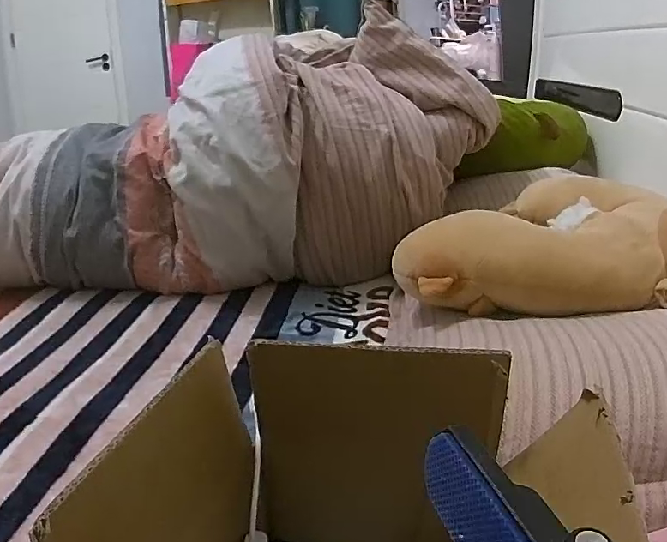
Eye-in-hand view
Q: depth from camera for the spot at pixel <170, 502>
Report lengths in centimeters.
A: ~21.2 centimeters
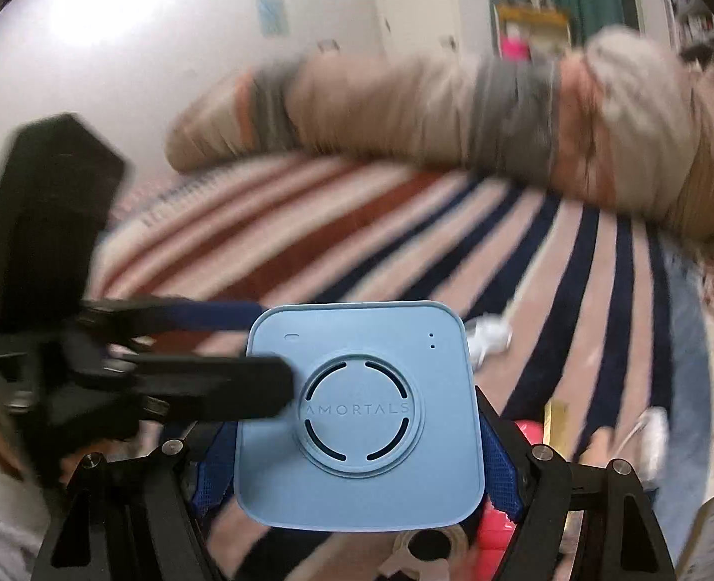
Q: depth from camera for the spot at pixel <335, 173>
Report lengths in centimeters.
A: ~59.3 centimeters
